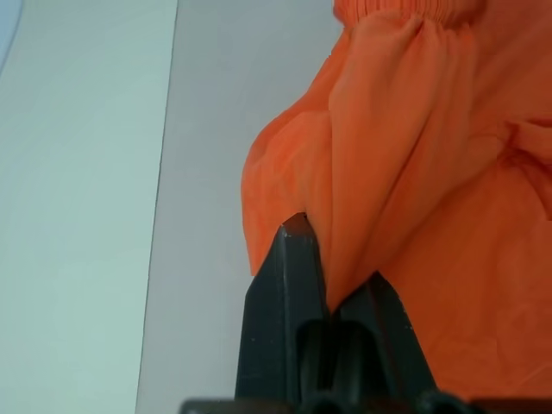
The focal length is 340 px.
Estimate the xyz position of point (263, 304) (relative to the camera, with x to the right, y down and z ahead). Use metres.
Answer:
(-0.002, 0.018, 0.063)

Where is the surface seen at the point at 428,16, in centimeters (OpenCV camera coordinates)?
(4.7, -5.8, 10.2)

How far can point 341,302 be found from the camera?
6.5 cm

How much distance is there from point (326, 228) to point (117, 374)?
11.74 inches

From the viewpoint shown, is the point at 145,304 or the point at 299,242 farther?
the point at 145,304

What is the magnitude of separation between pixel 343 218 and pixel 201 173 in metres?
0.27

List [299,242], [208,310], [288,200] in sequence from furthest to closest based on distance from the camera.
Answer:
[208,310]
[288,200]
[299,242]

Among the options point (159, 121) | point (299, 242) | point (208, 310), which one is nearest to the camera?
point (299, 242)

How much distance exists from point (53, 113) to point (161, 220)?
0.28 metres

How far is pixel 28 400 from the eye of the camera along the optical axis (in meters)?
0.32

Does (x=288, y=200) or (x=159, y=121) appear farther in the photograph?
(x=159, y=121)

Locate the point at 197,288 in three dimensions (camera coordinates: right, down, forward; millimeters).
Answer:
(-65, 69, 285)

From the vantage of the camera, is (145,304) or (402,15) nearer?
(402,15)

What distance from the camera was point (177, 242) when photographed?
0.31 m

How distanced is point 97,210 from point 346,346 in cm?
36.9

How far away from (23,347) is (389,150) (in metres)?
0.42

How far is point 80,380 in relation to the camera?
0.30 metres

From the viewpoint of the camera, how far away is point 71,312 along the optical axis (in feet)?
1.10

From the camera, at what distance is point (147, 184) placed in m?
0.35

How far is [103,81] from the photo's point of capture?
17.50 inches

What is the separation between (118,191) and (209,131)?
0.397 feet

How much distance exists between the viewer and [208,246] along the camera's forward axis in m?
0.29

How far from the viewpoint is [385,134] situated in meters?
0.08
